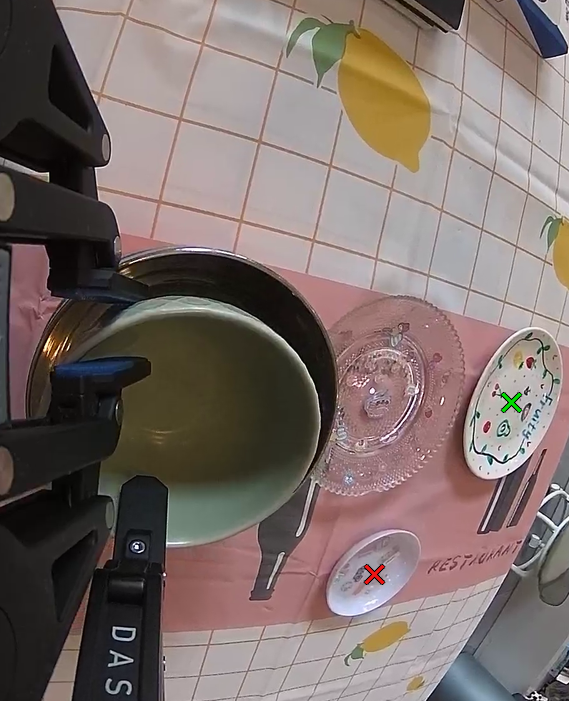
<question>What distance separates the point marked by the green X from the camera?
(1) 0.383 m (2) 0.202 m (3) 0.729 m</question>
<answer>(1)</answer>
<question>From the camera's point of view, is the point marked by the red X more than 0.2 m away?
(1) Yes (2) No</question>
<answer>(1)</answer>
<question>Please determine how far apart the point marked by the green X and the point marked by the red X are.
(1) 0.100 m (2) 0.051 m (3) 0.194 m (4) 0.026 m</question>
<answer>(3)</answer>
